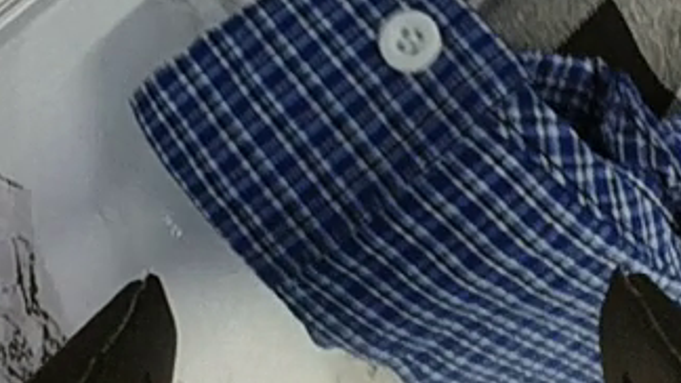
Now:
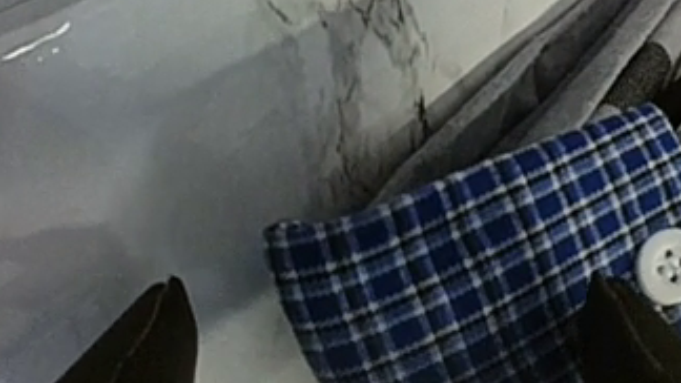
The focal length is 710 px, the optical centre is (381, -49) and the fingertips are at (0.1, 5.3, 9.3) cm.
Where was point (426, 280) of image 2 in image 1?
[212, 99]
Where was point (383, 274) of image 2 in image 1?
[184, 101]
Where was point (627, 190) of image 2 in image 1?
out of view
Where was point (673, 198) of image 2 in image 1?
out of view
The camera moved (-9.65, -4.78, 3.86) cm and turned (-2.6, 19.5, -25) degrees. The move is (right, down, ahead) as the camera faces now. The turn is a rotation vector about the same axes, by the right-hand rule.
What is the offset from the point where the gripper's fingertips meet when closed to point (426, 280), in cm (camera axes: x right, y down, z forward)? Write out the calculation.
Match in image 1: (212, 99)
Lens distortion: large, but it mostly cancels out here
Corrected for the turn = (212, 99) rotated by (2.6, -19.5, 25) degrees = (-119, -68)
Shift in x = -119 - 426 = -545 px
Pixels from centre = -119 - 381 = -500 px
Depth = (focal length · move right - pixels from centre · move ahead) / shift = (710 · (-9.65) - (-500) · 3.86) / (-545) = (-6851.5 - (-1930)) / (-545) = -4921.5 / (-545) = 9.0 cm
Right of the camera ≈ 0.6 cm
Down from the camera ≈ 4.5 cm
Offset = (right, down, depth) - fingertips = (0.6, 4.5, 9.0) - (0.1, 5.3, 9.3) = (0.5, -0.8, -0.3) cm
Between the fingers? yes
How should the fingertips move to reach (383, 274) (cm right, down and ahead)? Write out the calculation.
Match in image 1: (184, 101)
Lens distortion: large, but it mostly cancels out here
Corrected for the turn = (184, 101) rotated by (2.6, -19.5, 25) degrees = (-156, -80)
Shift in x = -156 - 383 = -539 px
Pixels from centre = -156 - 381 = -537 px
Depth = (focal length · move right - pixels from centre · move ahead) / shift = (710 · (-9.65) - (-537) · 3.86) / (-539) = (-6851.5 - (-2072.82)) / (-539) = -4778.68 / (-539) = 8.9 cm
Right of the camera ≈ 0.0 cm
Down from the camera ≈ 4.3 cm
Offset = (right, down, depth) - fingertips = (0.0, 4.3, 8.9) - (0.1, 5.3, 9.3) = (-0.1, -1.0, -0.4) cm
Between the fingers? maybe
